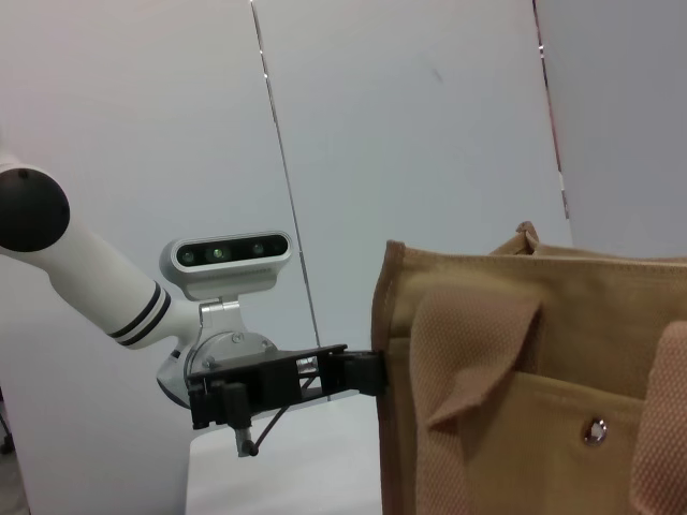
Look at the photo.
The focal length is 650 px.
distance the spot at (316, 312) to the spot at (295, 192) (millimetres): 166
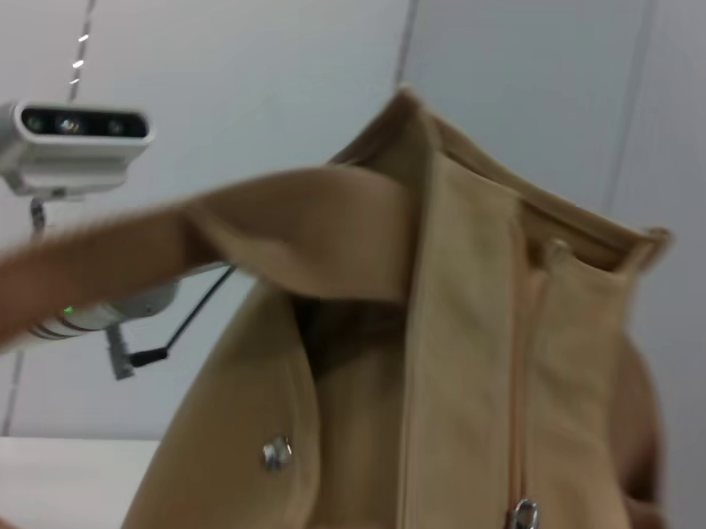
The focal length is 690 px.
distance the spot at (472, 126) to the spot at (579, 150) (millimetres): 159
